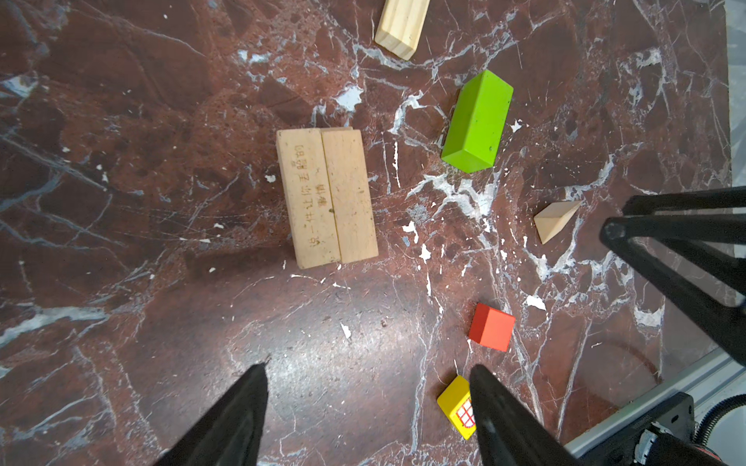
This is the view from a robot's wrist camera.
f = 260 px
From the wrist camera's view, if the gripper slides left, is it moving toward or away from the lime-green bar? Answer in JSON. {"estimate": "away from"}
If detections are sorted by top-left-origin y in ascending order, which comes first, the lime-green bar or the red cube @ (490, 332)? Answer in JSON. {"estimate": "the lime-green bar"}
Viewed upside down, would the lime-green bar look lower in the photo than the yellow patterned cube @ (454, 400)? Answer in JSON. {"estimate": "yes"}
